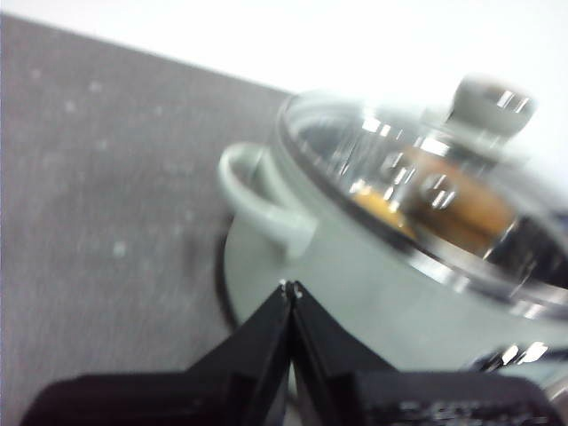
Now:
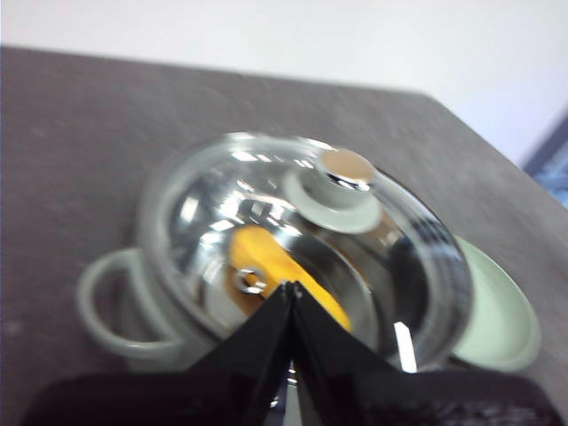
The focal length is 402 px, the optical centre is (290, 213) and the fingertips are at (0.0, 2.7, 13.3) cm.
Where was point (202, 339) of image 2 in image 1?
[342, 222]
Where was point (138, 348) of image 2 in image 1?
[274, 218]
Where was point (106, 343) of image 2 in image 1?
[244, 206]
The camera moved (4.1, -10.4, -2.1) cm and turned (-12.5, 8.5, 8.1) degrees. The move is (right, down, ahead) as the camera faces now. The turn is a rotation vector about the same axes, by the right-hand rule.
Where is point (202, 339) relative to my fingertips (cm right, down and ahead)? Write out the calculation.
In image 1: (342, 222)
Lens distortion: small
Corrected for the turn = (342, 222) rotated by (12.5, -8.5, -8.1) degrees = (277, 130)
Disparity in y = 130 − 339 = -209 px
Pixels from centre = 130 − 213 = -83 px
Depth = (focal length × move down − pixels from centre × move ahead) ÷ disparity = (402 × (-10.4) − (-83) × (-2.1)) ÷ (-209) = (-4180.8 − 174.3) ÷ (-209) = -4355.1 ÷ (-209) = 20.8 cm
Right of the camera = (x − centre x) × depth ÷ focal length = (202 − 290) × 20.8 ÷ 402 = -4.6 cm
Down from the camera = (y − centre y) × depth ÷ focal length = (339 − 213) × 20.8 ÷ 402 = 6.5 cm
Offset = (right, down, depth) − fingertips = (-4.6, 6.5, 20.8) − (0.0, 2.7, 13.3) = (-4.6, 3.8, 7.5) cm
Between the fingers? no
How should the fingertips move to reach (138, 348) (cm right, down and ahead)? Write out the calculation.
In image 1: (274, 218)
Lens distortion: small
Corrected for the turn = (274, 218) rotated by (12.5, -8.5, -8.1) degrees = (207, 135)
Disparity in y = 135 − 348 = -213 px
Pixels from centre = 135 − 213 = -78 px
Depth = (focal length × move down − pixels from centre × move ahead) ÷ disparity = (402 × (-10.4) − (-78) × (-2.1)) ÷ (-213) = (-4180.8 − 163.8) ÷ (-213) = -4344.6 ÷ (-213) = 20.4 cm
Right of the camera = (x − centre x) × depth ÷ focal length = (138 − 290) × 20.4 ÷ 402 = -7.7 cm
Down from the camera = (y − centre y) × depth ÷ focal length = (348 − 213) × 20.4 ÷ 402 = 6.9 cm
Offset = (right, down, depth) − fingertips = (-7.7, 6.9, 20.4) − (0.0, 2.7, 13.3) = (-7.7, 4.2, 7.1) cm
Between the fingers? no
